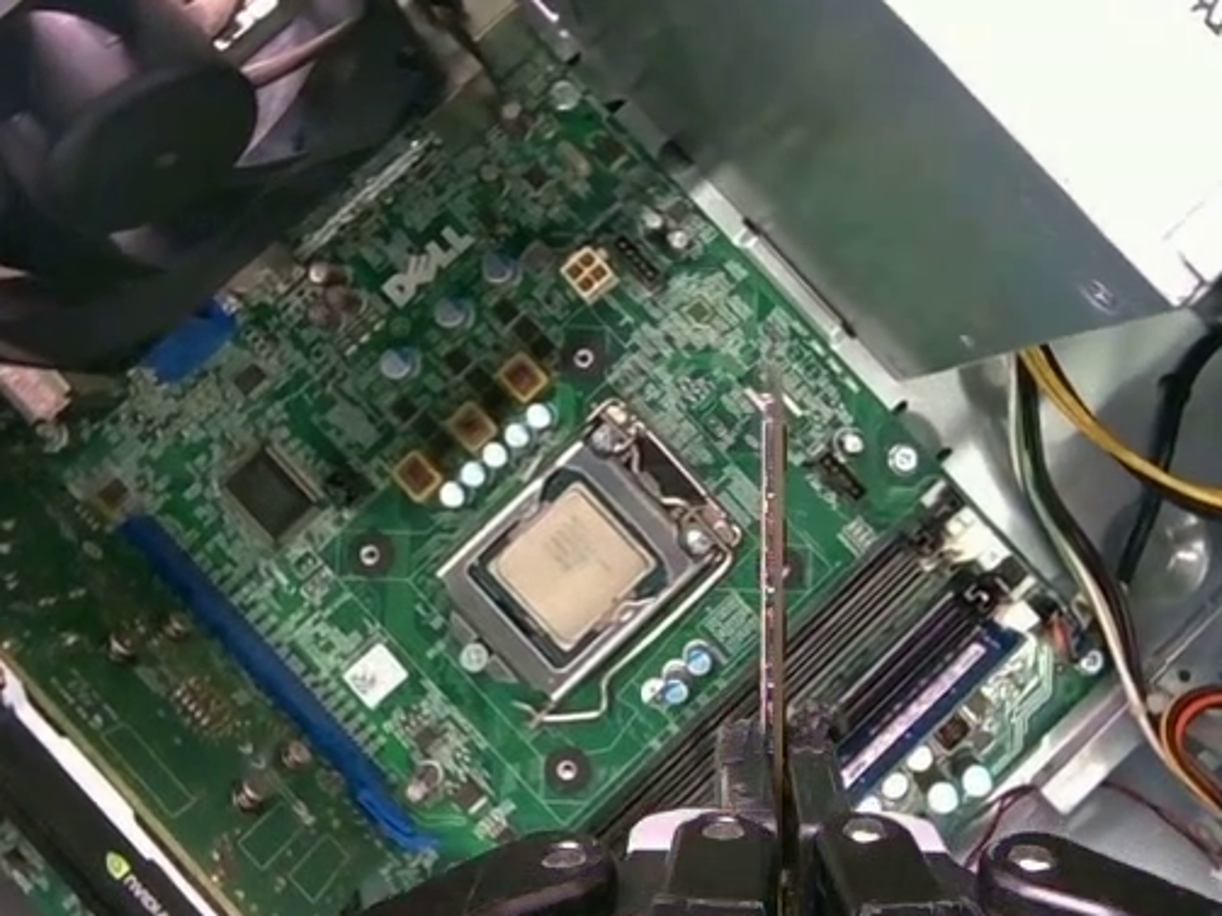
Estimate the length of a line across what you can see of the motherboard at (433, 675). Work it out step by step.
True size ≈ 18.1 cm
Opposite edges: (199, 885), (817, 332)
Size in the image = √((817 − 199)² + (885 − 332)²) = 829 px
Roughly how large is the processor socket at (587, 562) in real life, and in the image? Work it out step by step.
True size ≈ 6.7 cm
Opposite edges: (496, 654), (684, 467)
Size in the image = √((684 − 496)² + (654 − 467)²) = 265 px
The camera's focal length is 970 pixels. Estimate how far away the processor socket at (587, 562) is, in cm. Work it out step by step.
Distance from the camera = focal length × true size / size in the image = 970 × 6.7 / 265 = 24.5 cm
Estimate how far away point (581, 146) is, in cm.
25.8
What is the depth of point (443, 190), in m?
0.256
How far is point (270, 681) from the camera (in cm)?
23.6
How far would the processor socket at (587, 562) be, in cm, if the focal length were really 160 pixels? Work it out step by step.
Distance from the camera = focal length × true size / size in the image = 160 × 6.7 / 265 = 4.0 cm
